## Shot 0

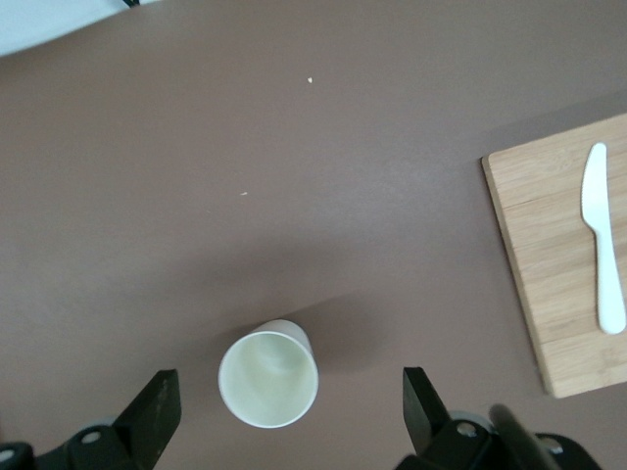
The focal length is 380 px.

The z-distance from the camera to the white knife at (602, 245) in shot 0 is 34.0 cm.
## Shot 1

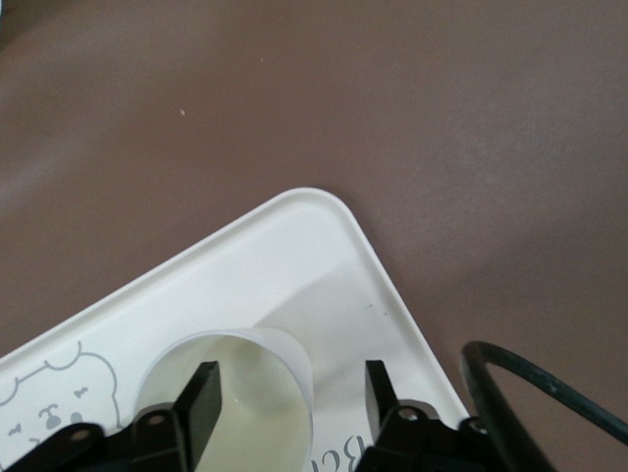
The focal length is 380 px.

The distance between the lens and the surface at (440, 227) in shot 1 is 23.5 cm.
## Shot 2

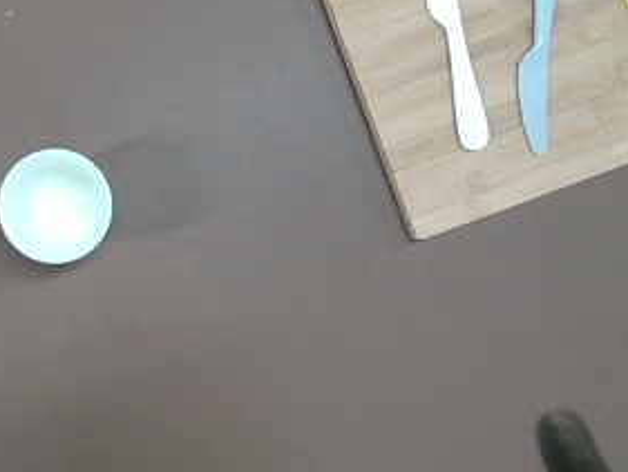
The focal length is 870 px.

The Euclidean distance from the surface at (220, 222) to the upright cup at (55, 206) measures 13.6 cm.
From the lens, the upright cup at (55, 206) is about 56.9 cm away.
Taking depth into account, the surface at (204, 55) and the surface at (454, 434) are 34.6 cm apart.
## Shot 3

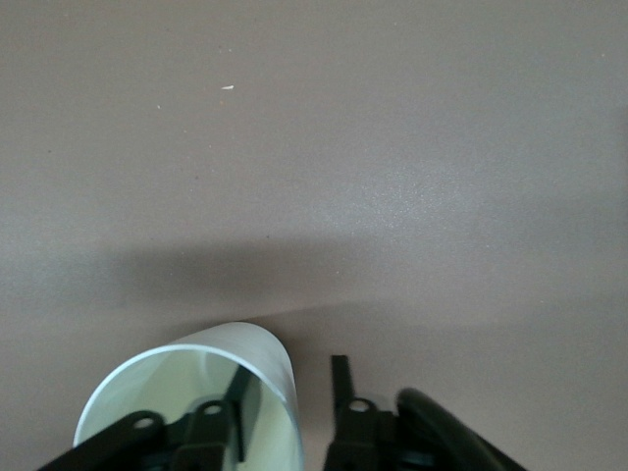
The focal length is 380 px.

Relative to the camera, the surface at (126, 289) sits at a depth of 20.4 cm.
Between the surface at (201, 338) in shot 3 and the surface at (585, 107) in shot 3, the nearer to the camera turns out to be the surface at (201, 338) in shot 3.
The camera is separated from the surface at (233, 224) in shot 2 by 65.8 cm.
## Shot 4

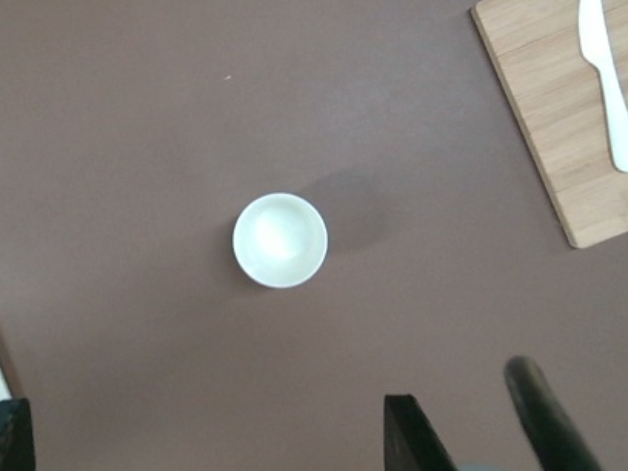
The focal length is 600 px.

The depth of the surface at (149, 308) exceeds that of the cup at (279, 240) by 7.6 cm.
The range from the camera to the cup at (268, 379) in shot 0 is 35.5 cm.
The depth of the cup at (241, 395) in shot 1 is 22.5 cm.
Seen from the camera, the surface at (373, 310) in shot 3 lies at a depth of 20.2 cm.
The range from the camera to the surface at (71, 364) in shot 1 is 25.2 cm.
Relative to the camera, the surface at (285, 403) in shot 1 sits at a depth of 22.4 cm.
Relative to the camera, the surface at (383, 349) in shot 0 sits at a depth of 36.8 cm.
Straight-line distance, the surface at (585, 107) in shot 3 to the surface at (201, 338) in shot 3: 22.3 cm.
